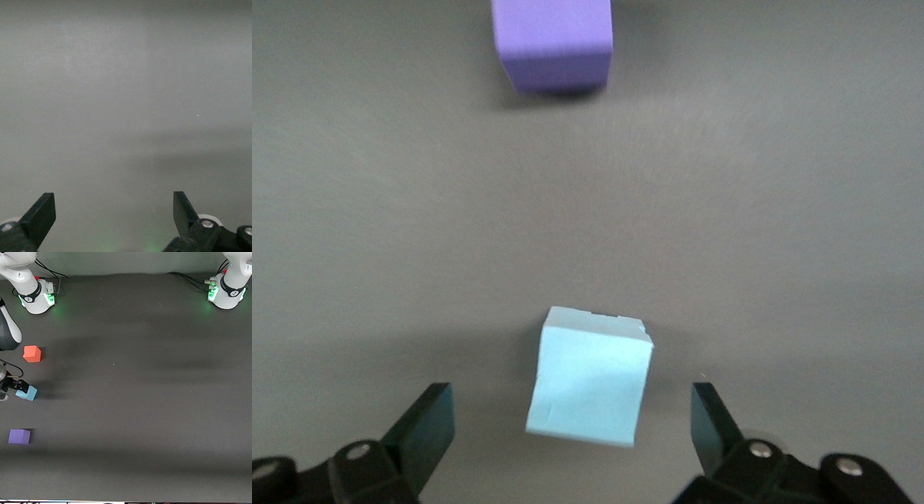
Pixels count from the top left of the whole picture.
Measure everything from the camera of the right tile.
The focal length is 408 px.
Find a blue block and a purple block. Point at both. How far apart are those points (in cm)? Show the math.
Blue block: pixel (590, 376), depth ≈ 21.2 cm
Purple block: pixel (554, 42), depth ≈ 20.9 cm
Offset in the image plane ≈ 17.4 cm
Depth offset = 21.2 - 20.9 = 0.3 cm
Total distance = √(offset in the image plane² + depth offset²) = √(17.4² + 0.3²) = 17.4 cm
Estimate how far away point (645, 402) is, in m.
0.285
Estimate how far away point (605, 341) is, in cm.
21.2
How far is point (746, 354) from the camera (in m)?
0.284
